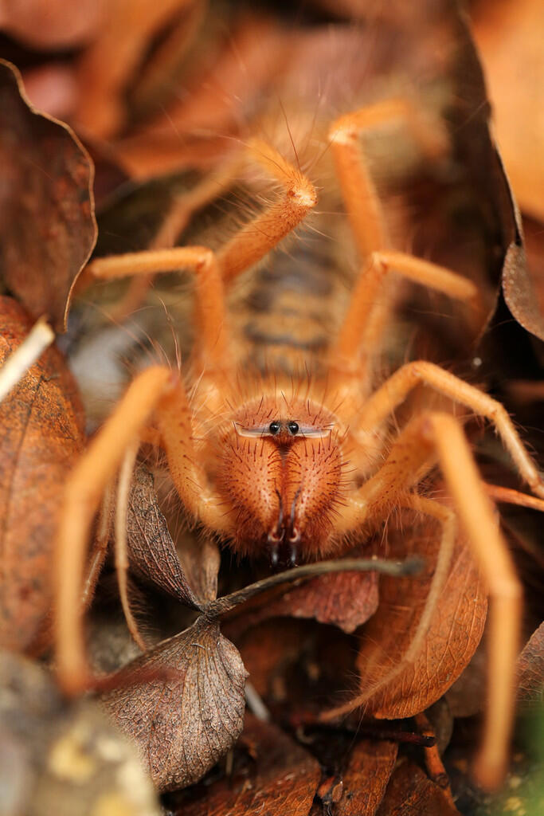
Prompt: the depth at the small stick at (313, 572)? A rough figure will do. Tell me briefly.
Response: Somewhere near 3 inches.

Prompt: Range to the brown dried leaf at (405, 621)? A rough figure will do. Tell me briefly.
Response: Estimated at 3 inches.

